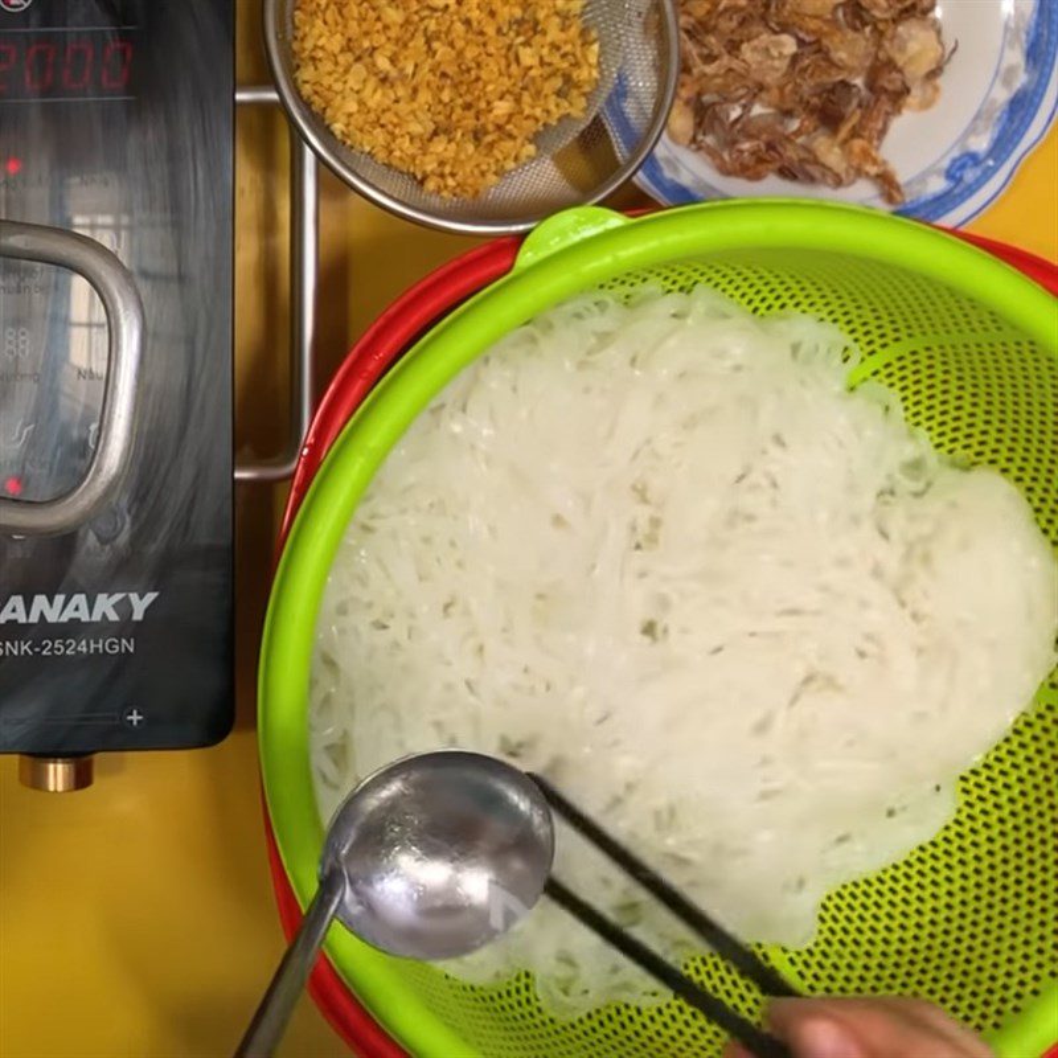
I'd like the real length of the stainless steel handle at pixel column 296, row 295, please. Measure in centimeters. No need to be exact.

14 cm

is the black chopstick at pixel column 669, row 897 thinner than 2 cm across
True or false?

true

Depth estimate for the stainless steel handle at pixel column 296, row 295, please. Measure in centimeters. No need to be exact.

68 cm

